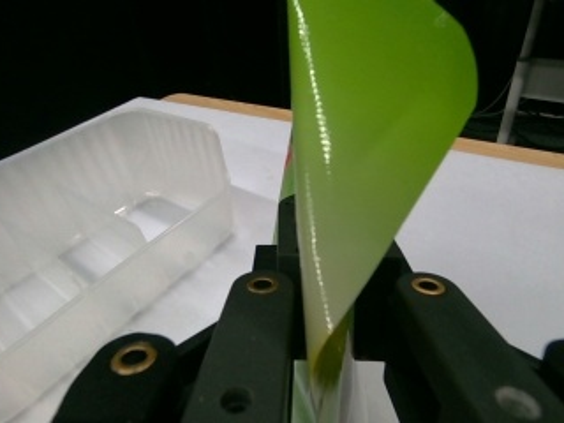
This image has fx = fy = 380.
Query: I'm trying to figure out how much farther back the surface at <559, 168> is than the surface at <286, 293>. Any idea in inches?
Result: Around 11.4 inches
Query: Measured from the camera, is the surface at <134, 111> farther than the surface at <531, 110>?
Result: No
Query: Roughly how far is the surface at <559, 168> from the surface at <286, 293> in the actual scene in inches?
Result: Around 15.6 inches
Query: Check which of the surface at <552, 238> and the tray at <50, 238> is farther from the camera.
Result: The tray at <50, 238>
